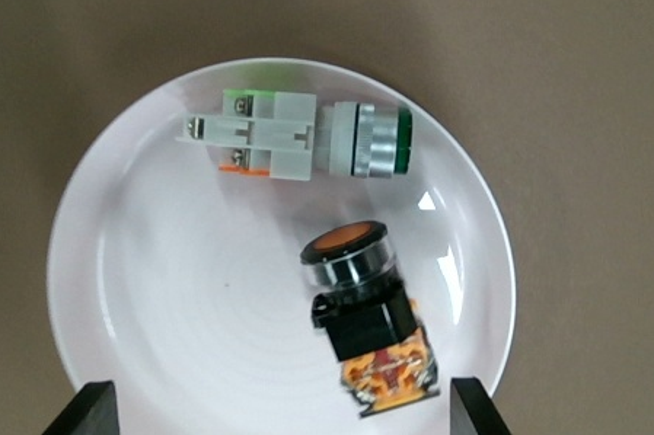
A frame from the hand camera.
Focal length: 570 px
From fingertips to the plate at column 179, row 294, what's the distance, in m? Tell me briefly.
0.091 m, roughly.
